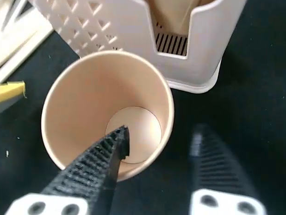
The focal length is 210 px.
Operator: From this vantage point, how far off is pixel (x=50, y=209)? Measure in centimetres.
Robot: 7.5
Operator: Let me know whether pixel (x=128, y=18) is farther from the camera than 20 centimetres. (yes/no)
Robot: no
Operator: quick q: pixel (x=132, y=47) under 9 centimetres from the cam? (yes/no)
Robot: no
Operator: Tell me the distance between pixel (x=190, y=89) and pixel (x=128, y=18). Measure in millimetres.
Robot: 95
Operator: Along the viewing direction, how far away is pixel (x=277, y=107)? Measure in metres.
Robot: 0.188
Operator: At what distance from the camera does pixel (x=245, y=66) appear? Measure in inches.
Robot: 8.0
